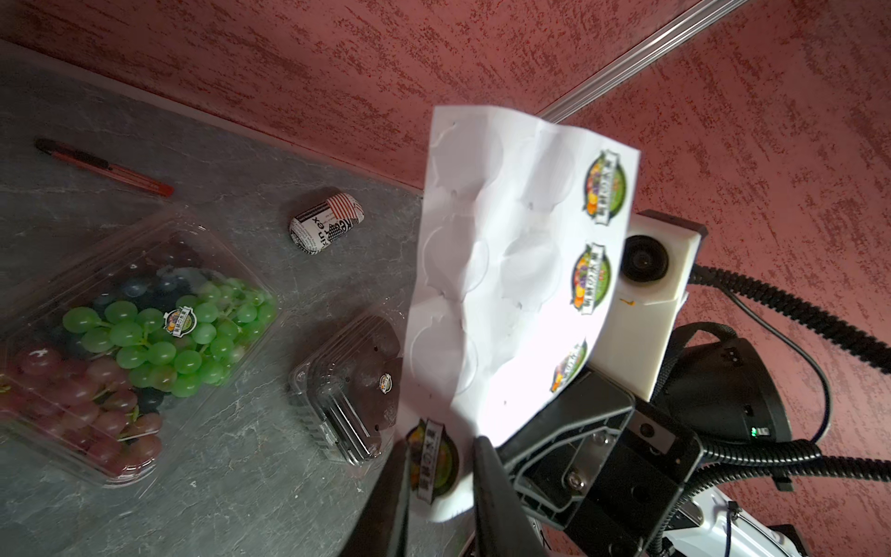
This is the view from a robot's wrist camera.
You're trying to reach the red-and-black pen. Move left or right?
The side of the gripper that the red-and-black pen is on is the left.
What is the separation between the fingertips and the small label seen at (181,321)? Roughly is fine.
The small label seen at (181,321) lies roughly 28 cm from the fingertips.
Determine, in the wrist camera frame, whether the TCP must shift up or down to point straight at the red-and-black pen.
As shown by the wrist cam, the gripper reaches the red-and-black pen in aim by moving up.
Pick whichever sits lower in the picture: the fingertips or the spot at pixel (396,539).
In the picture, the spot at pixel (396,539) appears lower than the fingertips.
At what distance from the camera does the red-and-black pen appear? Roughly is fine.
The depth of the red-and-black pen is 33 cm.
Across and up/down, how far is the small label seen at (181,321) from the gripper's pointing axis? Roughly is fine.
In gripper coordinates, pointing the fingers straight at the small label seen at (181,321) calls for a shift of 22 cm left and 6 cm down.
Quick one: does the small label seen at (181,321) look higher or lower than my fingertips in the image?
In the image, the small label seen at (181,321) appears higher than the fingertips.
